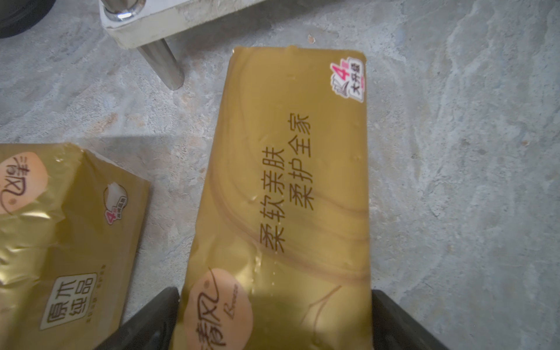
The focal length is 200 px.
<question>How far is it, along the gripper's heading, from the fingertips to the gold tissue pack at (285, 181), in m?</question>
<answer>0.015 meters.</answer>
